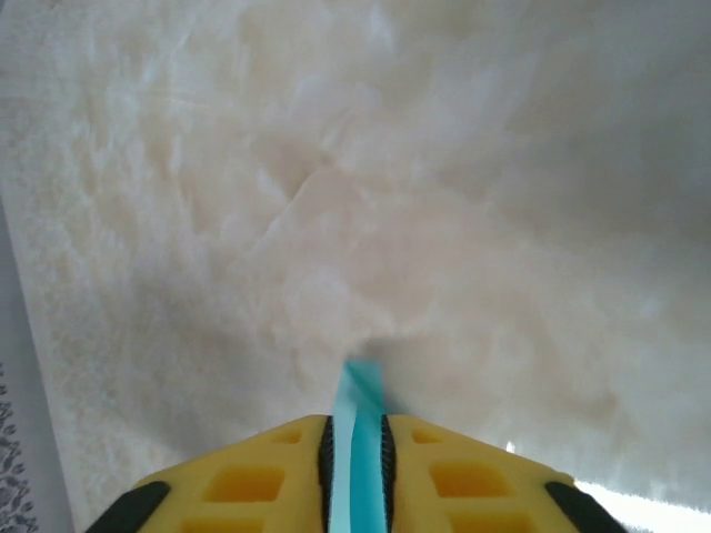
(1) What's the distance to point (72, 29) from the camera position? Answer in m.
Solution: Somewhere near 0.336 m.
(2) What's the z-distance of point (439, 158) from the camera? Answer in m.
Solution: It's about 0.147 m away.
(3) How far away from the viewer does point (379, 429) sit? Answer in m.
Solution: Maybe 0.180 m.
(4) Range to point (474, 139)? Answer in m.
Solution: Depth: 0.137 m.
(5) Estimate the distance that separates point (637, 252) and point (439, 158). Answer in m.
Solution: 0.065 m or so.
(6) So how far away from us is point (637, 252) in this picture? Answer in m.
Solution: Point (637, 252) sits about 0.113 m away.
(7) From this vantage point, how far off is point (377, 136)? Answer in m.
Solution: Approximately 0.162 m.
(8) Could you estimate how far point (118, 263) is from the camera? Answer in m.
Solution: 0.354 m or so.
